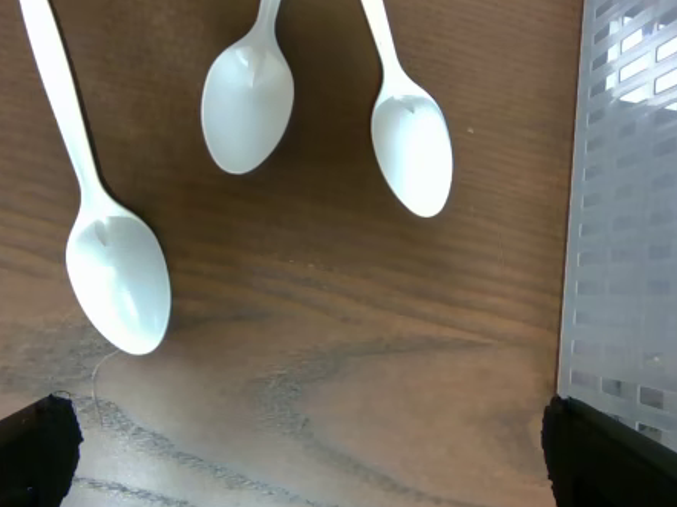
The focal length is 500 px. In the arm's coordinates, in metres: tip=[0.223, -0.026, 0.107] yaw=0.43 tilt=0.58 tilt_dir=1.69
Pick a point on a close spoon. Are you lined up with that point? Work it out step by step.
Close spoon: at (115, 261)
Where the gripper would land: (248, 353)
Gap right in the picture ~ -0.054 m
Gap up in the picture ~ 0.038 m
Picture right, in the arm's axes = (cos(yaw), sin(yaw)) = (cos(0.43), sin(0.43)) = (0.909, 0.417)
Picture up, in the arm's axes = (-sin(yaw), cos(yaw)) = (-0.417, 0.909)
Move = gap right * picture right + gap up * picture up = -0.054 * (0.909, 0.417) + 0.038 * (-0.417, 0.909) = (-0.065, 0.012) m
Target = tip + move = (0.223, -0.026) + (-0.065, 0.012) = (0.158, -0.014) m
Length of the move = sqrt((-0.065)**2 + 0.012**2) = 0.066 m
Lined up (within 0.02 m)? 0.066 >= 0.02, so no
